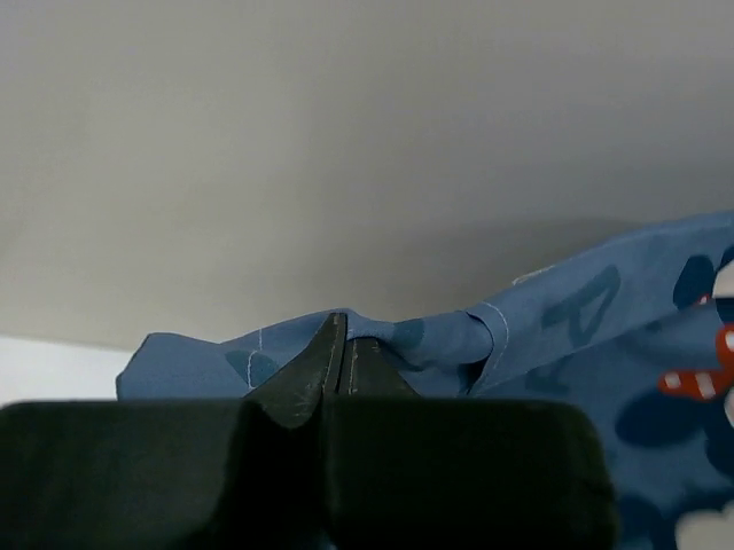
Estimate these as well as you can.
From where this photo was taken, how far away is the spot at (x=351, y=125)? Roughly is fine. Spell it out. Two hundred seventy-nine millimetres.
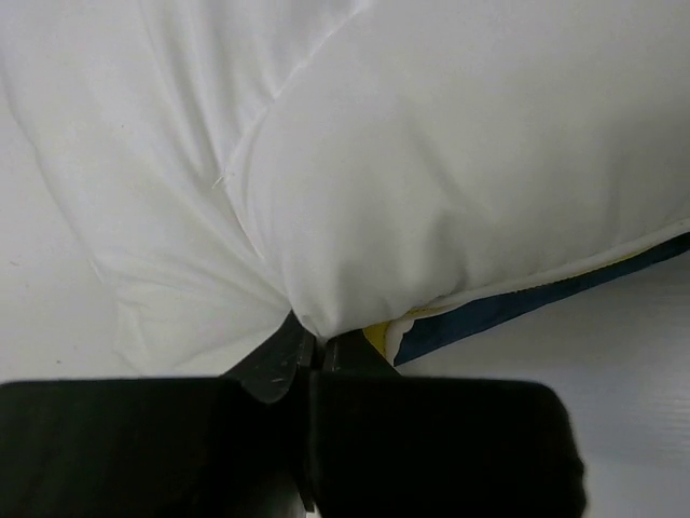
From where this photo was taken, how far away is the spot at (x=626, y=412)? Roughly is fine. Spell it out. One hundred seventy-six millimetres.
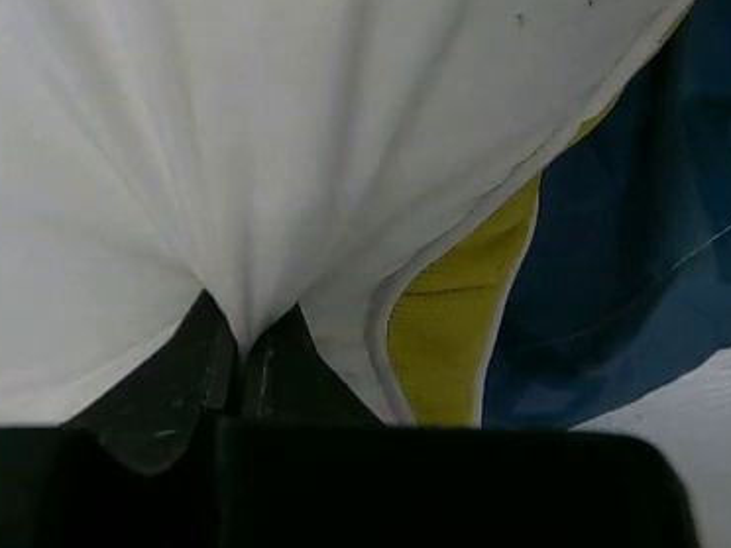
From where this photo was taken, how far away is the spot at (x=604, y=275)? Roughly is fine. Spell it out. Two hundred fifty-one millimetres.
